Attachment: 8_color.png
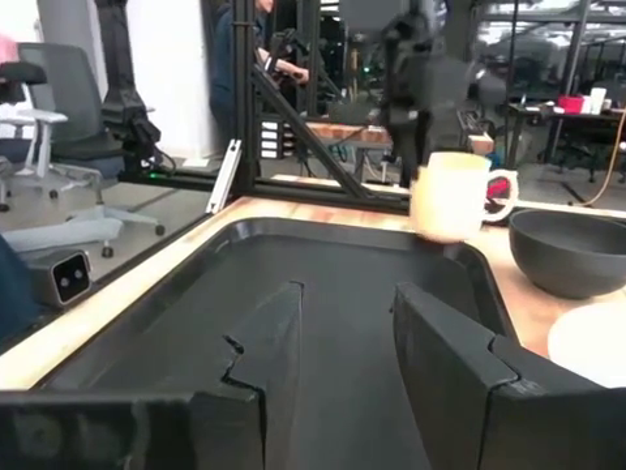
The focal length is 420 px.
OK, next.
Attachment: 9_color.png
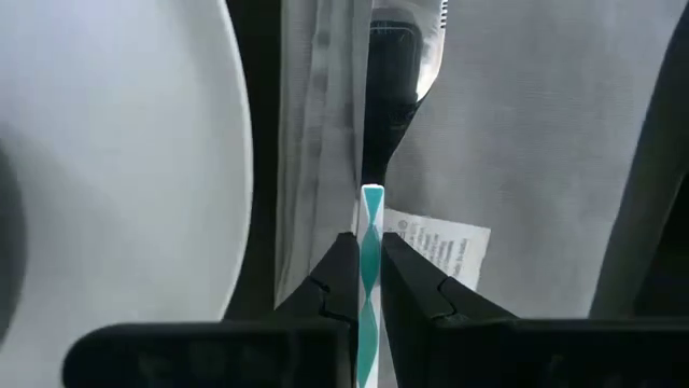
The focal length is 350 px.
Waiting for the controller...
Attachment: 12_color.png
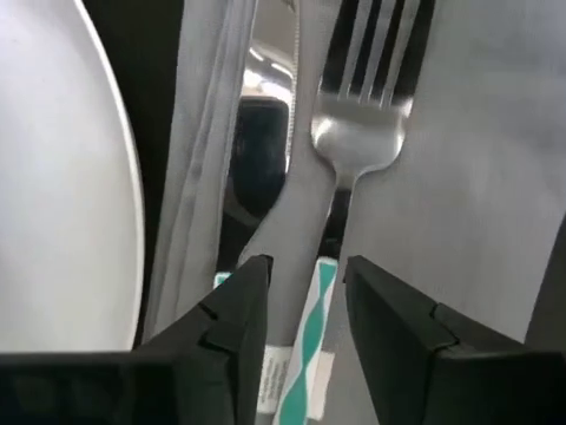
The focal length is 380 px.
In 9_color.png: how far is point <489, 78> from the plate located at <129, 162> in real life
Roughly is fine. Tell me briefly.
approx 5 inches
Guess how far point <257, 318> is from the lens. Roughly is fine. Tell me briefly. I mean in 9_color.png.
5 inches, roughly.
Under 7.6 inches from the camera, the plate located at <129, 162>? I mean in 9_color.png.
Yes
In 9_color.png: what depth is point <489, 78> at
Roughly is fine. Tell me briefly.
About 5 inches.
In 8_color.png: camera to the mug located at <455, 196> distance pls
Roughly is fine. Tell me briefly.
Roughly 20 inches from the viewpoint.
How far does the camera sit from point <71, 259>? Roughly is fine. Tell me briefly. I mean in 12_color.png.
Close to 6 inches.
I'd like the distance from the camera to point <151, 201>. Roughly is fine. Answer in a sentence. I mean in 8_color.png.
I'd estimate 124 inches.
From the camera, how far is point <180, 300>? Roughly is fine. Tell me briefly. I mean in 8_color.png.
Somewhere near 18 inches.
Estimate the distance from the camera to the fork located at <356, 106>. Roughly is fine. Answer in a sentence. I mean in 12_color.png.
It's about 5 inches away.
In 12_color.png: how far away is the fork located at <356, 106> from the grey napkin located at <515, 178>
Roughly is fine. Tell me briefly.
roughly 2 inches
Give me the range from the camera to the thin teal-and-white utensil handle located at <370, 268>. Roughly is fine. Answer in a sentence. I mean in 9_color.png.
That's 4 inches.
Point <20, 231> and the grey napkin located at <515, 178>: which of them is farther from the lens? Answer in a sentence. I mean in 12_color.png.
That's point <20, 231>.
